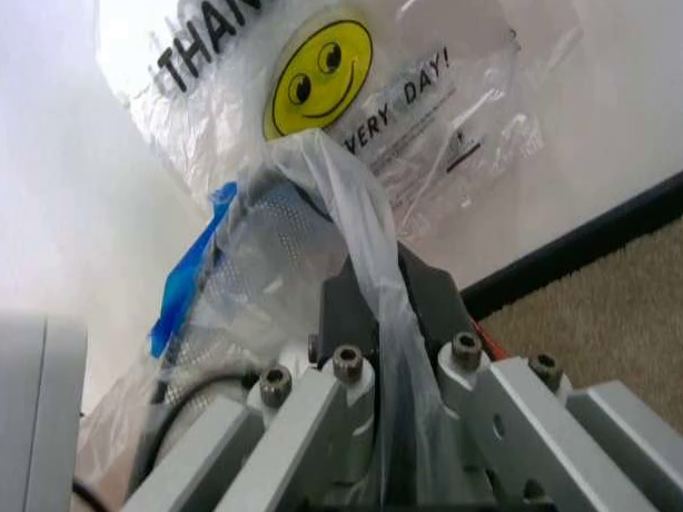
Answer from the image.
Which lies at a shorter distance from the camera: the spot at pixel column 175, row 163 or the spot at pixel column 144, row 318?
The spot at pixel column 175, row 163.
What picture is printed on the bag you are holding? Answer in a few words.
A yellow smiley face
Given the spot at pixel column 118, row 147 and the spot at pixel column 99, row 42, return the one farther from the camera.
The spot at pixel column 118, row 147.
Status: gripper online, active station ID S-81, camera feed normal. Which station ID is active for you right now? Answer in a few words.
Station S-81
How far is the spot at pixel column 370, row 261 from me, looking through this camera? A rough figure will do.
12 cm.
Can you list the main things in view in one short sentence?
I can see my metal gripper, a clear printed bag, a blue strip, a dark cable, a white surface with a black edge, and some tan carpet.
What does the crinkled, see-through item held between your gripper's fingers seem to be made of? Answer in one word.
Plastic
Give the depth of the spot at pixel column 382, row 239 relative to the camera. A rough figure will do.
12 cm.
